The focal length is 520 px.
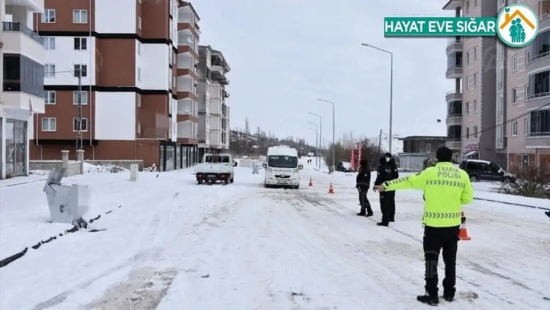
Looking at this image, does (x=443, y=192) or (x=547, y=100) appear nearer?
(x=443, y=192)

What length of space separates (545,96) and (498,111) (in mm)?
13181

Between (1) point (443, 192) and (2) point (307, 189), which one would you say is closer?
(1) point (443, 192)

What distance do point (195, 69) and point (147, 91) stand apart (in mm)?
17960

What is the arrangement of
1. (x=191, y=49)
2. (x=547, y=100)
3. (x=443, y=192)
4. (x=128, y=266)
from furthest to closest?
1. (x=191, y=49)
2. (x=547, y=100)
3. (x=128, y=266)
4. (x=443, y=192)

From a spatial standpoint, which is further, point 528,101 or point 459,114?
point 459,114

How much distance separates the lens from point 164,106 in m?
52.7

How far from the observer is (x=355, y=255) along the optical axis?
9.51m

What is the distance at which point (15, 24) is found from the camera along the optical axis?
1112 inches

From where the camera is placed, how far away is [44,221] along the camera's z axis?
12258 mm

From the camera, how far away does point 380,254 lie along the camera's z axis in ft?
31.5

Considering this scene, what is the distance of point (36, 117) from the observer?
158ft

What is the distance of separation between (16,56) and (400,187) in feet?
87.9

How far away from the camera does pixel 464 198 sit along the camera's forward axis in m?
6.69

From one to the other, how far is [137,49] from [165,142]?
9.60 metres

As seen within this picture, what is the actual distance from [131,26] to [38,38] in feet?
62.3

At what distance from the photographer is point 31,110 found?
99.1 ft

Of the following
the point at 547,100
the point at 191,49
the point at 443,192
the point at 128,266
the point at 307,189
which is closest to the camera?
the point at 443,192

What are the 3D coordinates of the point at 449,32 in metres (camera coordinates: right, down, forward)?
(4.89, -3.43, 14.66)

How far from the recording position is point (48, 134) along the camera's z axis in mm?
48594

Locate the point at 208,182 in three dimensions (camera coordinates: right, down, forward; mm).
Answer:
(-4402, 1813, 34781)

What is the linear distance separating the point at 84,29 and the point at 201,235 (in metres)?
42.1

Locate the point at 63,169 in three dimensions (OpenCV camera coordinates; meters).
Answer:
(-4.96, 0.35, 12.27)
